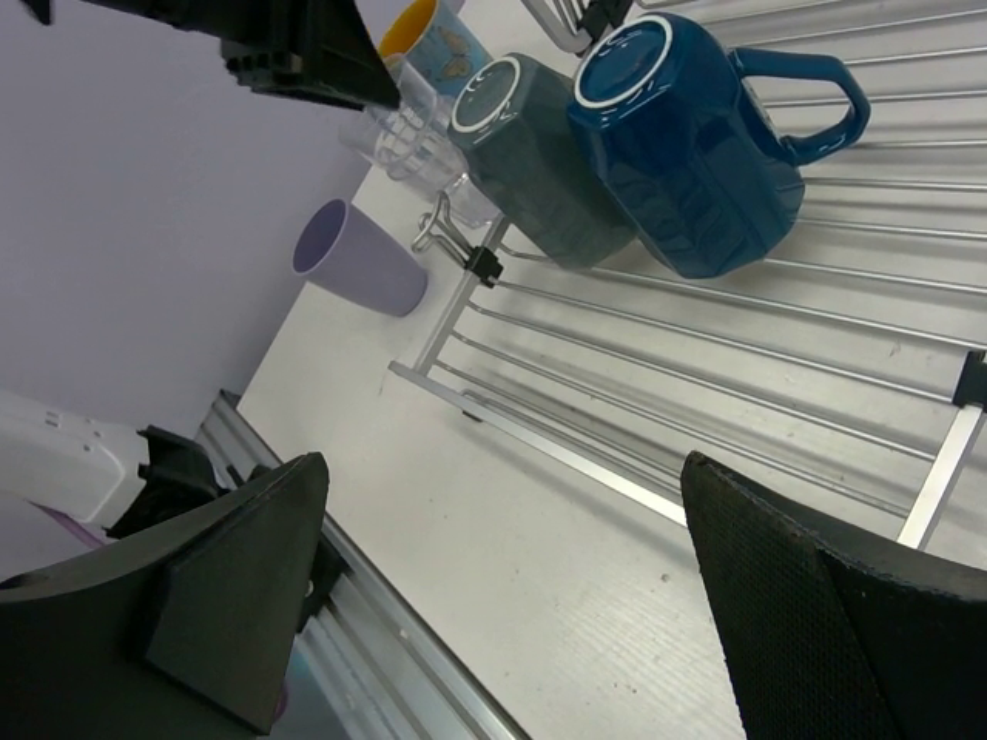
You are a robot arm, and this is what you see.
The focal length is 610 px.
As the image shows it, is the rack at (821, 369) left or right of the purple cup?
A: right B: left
A
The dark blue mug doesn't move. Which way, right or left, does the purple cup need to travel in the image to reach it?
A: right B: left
A
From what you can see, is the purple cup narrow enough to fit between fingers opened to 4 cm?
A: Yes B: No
B
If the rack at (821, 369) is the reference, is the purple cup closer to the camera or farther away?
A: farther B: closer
A
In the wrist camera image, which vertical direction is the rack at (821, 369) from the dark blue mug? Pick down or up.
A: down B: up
A
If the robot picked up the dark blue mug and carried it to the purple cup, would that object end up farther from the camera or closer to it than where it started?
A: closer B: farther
B
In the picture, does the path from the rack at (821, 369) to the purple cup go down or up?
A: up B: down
A
